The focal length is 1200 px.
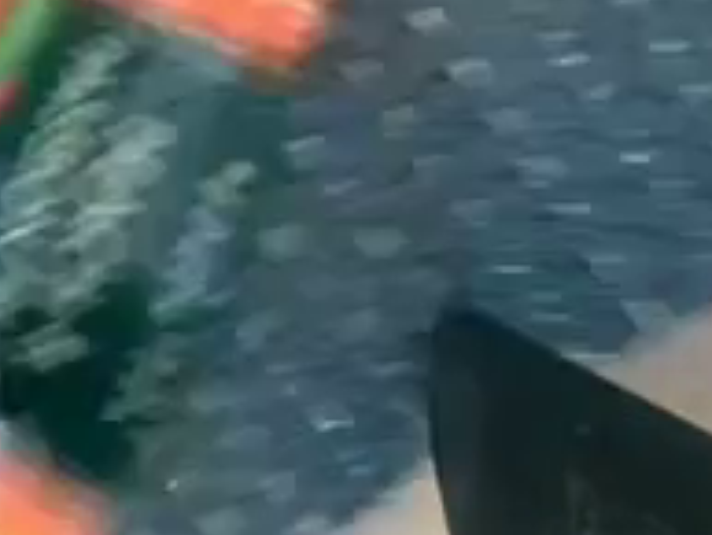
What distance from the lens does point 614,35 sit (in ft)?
0.281

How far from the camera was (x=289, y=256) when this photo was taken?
0.302 ft

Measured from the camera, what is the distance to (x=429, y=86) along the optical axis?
8.7cm

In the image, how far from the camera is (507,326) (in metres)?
0.094

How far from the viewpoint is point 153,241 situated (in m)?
0.093

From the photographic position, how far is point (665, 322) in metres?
0.086

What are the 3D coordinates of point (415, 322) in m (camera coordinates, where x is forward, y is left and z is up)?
(0.091, -0.004, -0.004)

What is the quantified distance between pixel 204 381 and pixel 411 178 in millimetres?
23

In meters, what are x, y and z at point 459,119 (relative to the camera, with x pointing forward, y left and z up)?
(0.087, -0.007, 0.010)

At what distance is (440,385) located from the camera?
0.095m

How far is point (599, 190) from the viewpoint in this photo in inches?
3.39

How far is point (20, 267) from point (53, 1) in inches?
0.89

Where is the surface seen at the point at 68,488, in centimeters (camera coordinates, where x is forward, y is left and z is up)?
(9.9, 2.4, -1.8)

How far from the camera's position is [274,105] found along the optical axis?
0.294ft

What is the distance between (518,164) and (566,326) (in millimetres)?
12
